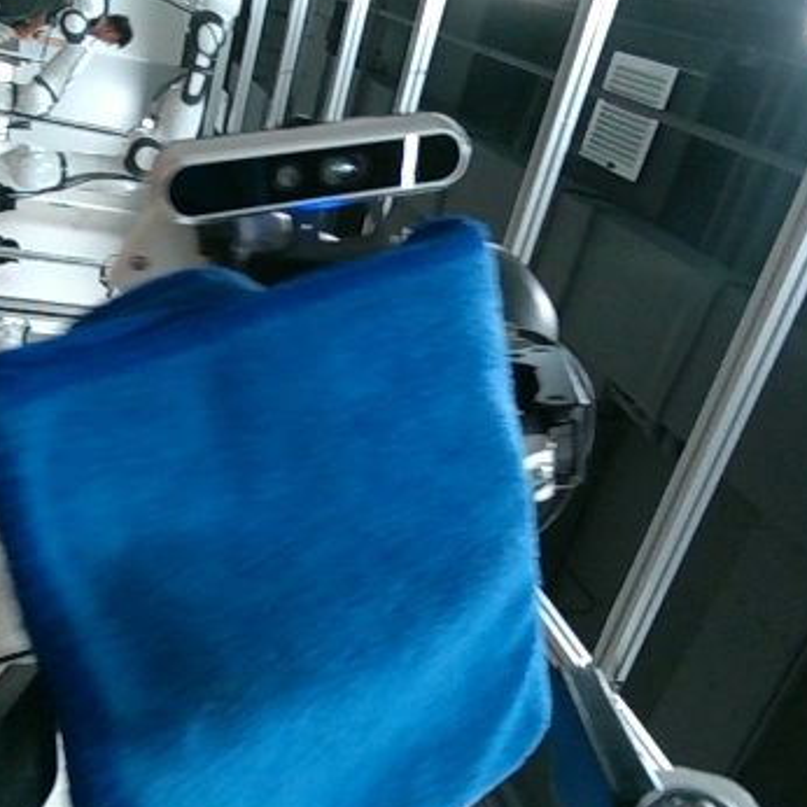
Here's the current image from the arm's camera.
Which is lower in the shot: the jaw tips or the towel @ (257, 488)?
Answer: The jaw tips are lower in the shot.
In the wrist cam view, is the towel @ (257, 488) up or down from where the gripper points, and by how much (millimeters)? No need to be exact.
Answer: Just 49 millimeters up.
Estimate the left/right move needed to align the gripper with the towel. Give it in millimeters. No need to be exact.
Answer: 5 millimeters to the left, roughly.
